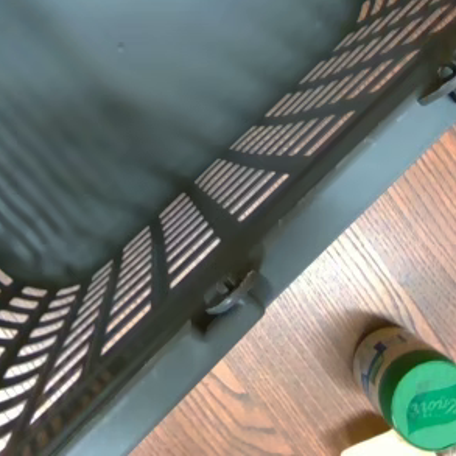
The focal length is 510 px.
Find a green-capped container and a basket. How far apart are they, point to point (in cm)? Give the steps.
Green-capped container: pixel (419, 386), depth ≈ 35.7 cm
Basket: pixel (3, 56), depth ≈ 38.9 cm
Gap in the image plane ≈ 39.1 cm
Depth gap = 38.9 - 35.7 = 3.2 cm
Total distance = √(gap in the image plane² + depth gap²) = √(39.1² + 3.2²) = 39.2 cm
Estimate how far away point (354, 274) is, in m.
0.440
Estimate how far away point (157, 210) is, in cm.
39.7
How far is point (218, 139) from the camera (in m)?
0.402
